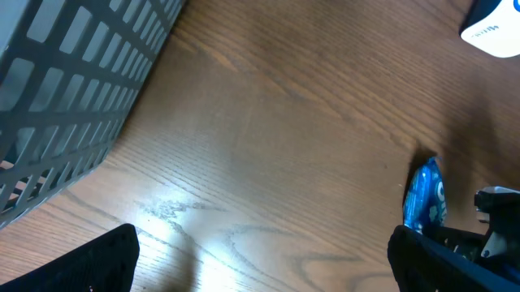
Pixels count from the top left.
For moving the white barcode scanner to the blue packet, state the direction in the image: up or down.
Down
Picture the camera frozen in place: which way must the blue packet move to reach the horizontal centre of the image?
Left
